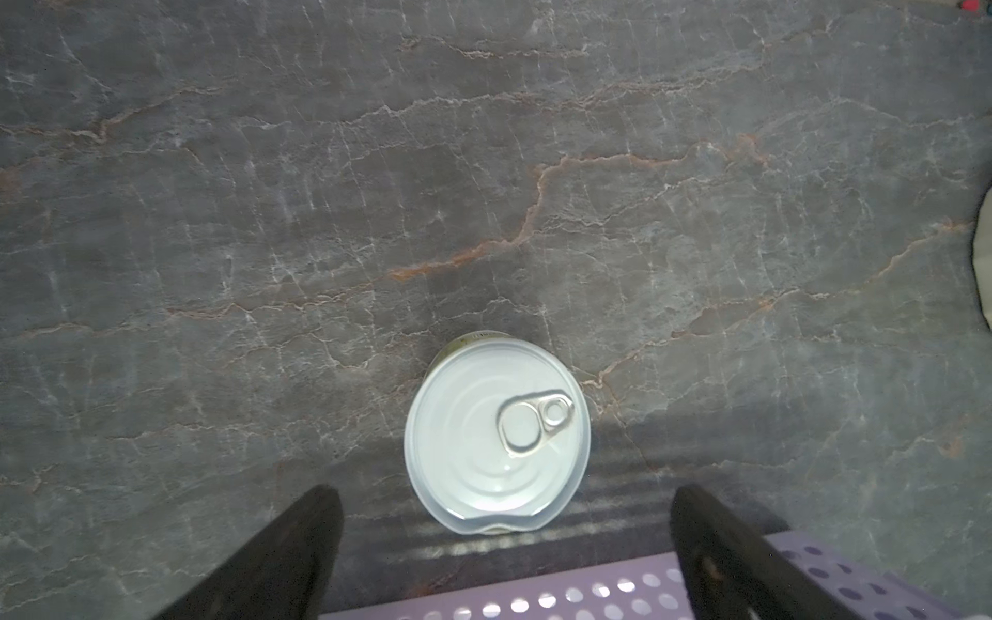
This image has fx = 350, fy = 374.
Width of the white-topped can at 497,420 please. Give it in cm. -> 7.5cm
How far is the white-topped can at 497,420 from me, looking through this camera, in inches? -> The depth is 5.5in.
